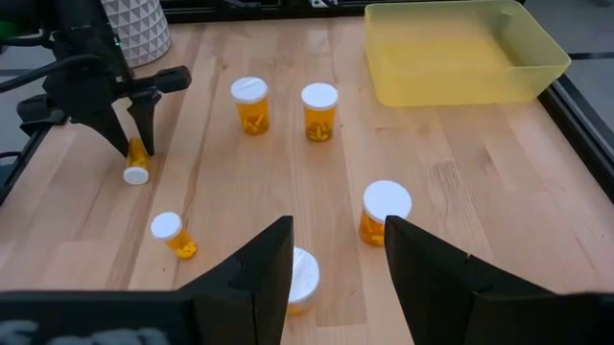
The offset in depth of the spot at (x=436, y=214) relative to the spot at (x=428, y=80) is -67 mm.
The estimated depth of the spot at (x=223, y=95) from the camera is 481 mm.
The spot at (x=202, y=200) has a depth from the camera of 367 mm.
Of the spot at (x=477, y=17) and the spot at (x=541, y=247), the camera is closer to the spot at (x=541, y=247).
